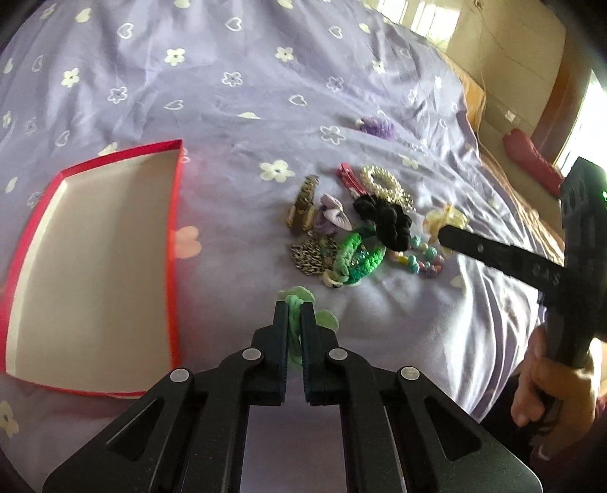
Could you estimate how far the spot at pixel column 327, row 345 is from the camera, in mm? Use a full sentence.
From the lens, the spot at pixel column 327, row 345 is about 86 mm away.
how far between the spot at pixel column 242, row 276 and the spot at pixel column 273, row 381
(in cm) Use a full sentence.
Between the spot at pixel column 242, row 276 and the spot at pixel column 273, row 381, the distance is 12.1 cm.
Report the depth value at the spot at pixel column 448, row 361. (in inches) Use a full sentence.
In this image, the depth of the spot at pixel column 448, row 361 is roughly 5.4 in.
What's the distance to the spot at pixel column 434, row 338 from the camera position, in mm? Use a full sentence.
The range from the camera to the spot at pixel column 434, row 338 is 139 mm.
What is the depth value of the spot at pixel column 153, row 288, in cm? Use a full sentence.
The spot at pixel column 153, row 288 is at a depth of 16.2 cm.
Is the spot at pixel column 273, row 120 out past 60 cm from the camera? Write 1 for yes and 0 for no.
0
